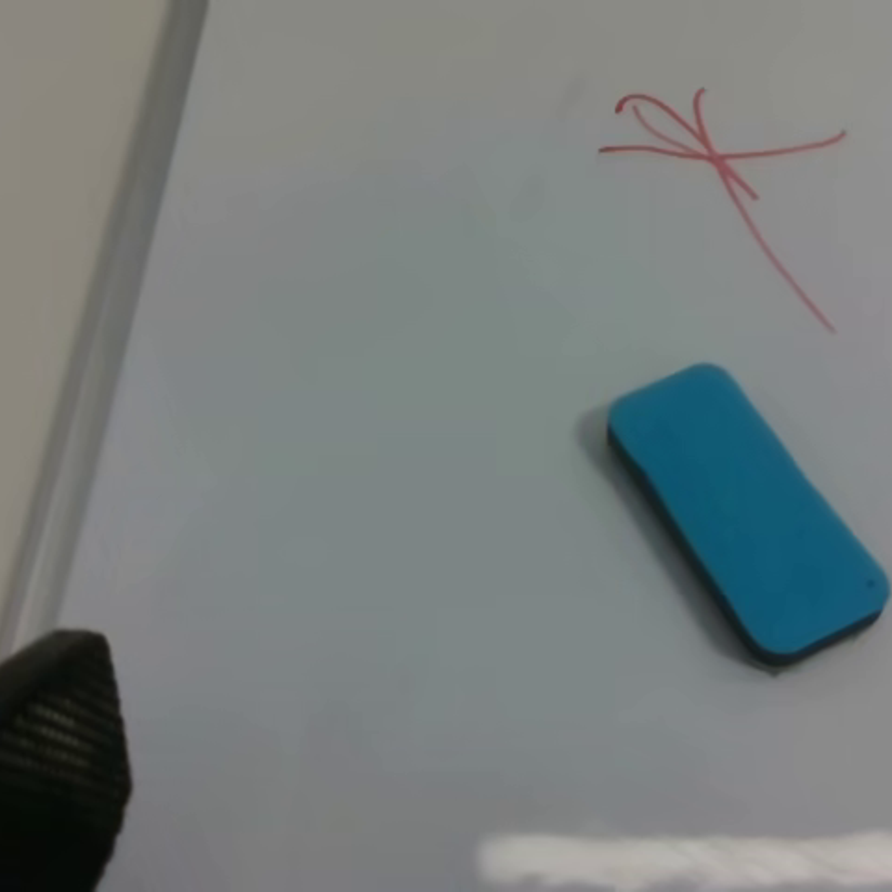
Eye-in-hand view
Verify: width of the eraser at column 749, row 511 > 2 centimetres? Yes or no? yes
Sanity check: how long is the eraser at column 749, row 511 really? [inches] 4.1 inches
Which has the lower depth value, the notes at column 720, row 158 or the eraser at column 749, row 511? the eraser
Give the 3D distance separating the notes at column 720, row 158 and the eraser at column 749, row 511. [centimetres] 15.8 centimetres
